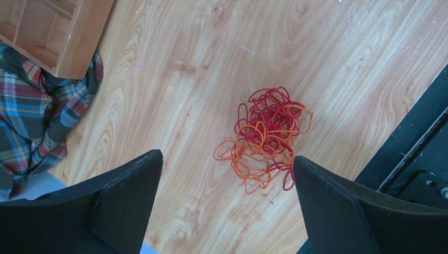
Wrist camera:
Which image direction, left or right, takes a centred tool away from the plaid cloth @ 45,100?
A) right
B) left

A

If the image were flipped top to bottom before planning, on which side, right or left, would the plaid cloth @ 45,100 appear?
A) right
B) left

B

